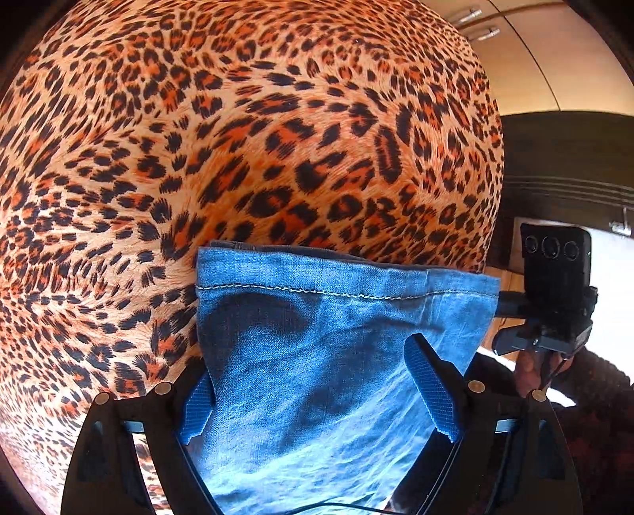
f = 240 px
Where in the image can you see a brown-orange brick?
No brown-orange brick in view, so I can't say.
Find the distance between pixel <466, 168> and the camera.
I'd estimate 0.16 m.
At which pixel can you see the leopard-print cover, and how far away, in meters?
<277, 139>, 0.10 m
